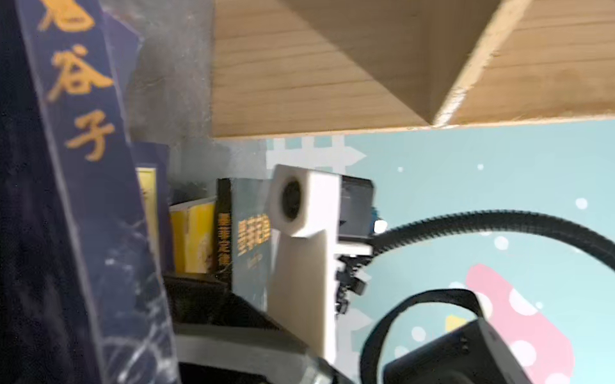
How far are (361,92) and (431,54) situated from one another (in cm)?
6.4

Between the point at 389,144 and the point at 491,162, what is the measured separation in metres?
0.149

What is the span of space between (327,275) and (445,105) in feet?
0.606

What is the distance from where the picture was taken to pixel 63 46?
64 millimetres

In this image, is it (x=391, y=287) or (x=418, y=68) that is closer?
(x=418, y=68)

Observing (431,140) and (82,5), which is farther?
(431,140)

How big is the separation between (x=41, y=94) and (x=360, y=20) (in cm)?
38.3

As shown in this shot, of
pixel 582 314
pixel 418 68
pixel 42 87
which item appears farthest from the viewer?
pixel 582 314

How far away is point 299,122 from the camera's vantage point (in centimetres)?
40.3

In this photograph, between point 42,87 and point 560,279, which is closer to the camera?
point 42,87

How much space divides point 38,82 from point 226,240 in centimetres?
27.4

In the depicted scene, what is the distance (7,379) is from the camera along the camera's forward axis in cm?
15.1

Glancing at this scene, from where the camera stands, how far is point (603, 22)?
38.8 cm

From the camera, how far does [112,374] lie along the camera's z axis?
67 millimetres

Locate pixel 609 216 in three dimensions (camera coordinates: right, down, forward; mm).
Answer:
(411, 28, 686)

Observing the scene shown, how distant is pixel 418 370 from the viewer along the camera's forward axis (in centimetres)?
24.0

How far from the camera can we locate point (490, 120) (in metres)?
0.389

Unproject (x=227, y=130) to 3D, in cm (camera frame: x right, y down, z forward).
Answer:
(-8.0, -5.8, 41.1)

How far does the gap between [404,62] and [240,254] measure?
0.215 metres

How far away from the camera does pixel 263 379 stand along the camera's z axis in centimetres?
16.5

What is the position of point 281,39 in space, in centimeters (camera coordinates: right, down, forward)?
(-2.8, -14.2, 41.4)

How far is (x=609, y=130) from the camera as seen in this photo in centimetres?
69.7

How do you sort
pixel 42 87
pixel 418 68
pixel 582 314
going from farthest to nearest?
pixel 582 314 > pixel 418 68 > pixel 42 87
